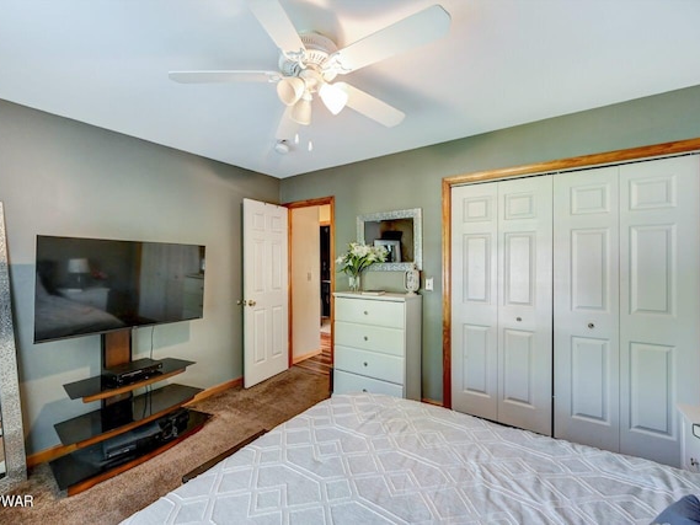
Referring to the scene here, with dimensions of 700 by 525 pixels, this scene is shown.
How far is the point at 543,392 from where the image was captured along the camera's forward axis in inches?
98.2

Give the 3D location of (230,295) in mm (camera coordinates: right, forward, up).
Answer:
(-1323, 3407, -366)

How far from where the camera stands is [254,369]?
3.43 metres

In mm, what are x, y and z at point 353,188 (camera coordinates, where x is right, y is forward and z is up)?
(30, 3447, 807)

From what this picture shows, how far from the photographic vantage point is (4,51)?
149cm

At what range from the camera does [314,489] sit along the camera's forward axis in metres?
1.02

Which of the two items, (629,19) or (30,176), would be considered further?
(30,176)

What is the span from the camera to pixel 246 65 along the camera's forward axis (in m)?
1.69

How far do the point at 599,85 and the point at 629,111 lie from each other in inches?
16.5

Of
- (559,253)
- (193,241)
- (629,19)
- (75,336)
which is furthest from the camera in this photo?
(193,241)

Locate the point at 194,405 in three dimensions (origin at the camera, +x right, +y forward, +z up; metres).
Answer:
(-1.50, 2.97, -1.38)

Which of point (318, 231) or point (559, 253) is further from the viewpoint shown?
point (318, 231)

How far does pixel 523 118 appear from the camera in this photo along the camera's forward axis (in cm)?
245

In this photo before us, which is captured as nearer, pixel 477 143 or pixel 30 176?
pixel 30 176

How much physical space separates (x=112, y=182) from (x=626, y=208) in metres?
3.83

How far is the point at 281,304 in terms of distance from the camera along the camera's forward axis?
385 centimetres

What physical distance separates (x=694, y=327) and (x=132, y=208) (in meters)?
4.12

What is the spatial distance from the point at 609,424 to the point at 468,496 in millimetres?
1938

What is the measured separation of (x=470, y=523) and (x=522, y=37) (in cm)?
197

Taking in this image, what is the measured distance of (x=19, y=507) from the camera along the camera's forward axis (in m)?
1.71

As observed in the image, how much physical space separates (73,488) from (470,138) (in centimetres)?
373

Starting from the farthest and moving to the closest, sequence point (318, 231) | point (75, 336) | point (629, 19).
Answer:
point (318, 231) → point (75, 336) → point (629, 19)

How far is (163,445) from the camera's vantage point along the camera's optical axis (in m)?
2.23
